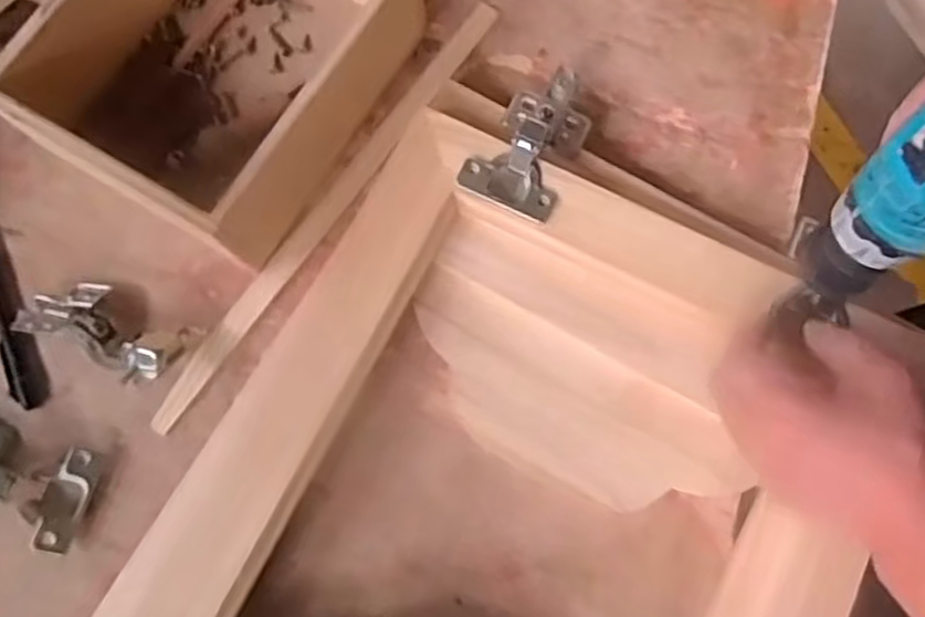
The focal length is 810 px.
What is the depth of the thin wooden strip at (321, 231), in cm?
54.3
